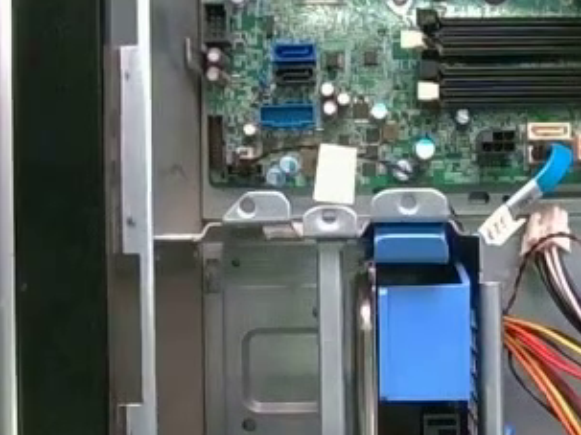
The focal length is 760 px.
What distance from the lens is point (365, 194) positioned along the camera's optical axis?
0.318 meters

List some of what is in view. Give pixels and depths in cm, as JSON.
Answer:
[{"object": "disk", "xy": [422, 330], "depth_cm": 17.1}]

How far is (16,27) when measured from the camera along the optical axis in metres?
0.166

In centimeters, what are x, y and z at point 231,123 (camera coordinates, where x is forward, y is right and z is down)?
(32.2, -2.4, -3.9)

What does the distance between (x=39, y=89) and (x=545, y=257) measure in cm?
21.1

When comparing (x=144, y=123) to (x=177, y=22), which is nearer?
(x=144, y=123)

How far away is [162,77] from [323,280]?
12.6 centimetres

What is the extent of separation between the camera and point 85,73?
0.164 metres

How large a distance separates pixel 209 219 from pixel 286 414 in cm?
9.1

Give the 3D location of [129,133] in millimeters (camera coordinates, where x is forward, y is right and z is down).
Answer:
(169, -34, -18)

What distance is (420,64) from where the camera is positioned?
295 mm

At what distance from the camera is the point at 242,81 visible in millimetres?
322

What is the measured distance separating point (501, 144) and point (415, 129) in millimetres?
36

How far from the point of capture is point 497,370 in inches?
7.07

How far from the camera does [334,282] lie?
0.176 meters

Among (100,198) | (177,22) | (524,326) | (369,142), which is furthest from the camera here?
(369,142)

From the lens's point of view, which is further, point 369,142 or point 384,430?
point 369,142

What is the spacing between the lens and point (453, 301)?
170 mm
